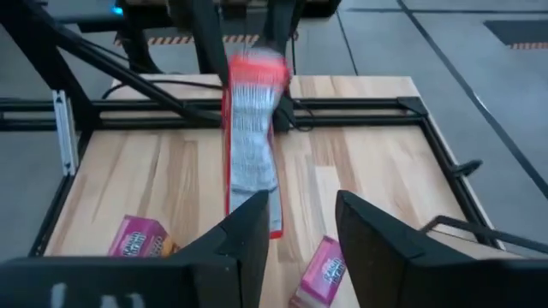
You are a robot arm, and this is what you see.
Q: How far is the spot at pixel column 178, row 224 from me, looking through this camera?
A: 18.5 inches
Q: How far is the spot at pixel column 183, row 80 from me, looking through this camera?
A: 26.2 inches
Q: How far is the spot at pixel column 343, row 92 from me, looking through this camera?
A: 27.4 inches
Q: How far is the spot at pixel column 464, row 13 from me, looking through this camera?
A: 119.4 inches
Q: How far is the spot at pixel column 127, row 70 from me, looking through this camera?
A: 19.8 inches
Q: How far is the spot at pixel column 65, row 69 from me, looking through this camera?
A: 17.9 inches
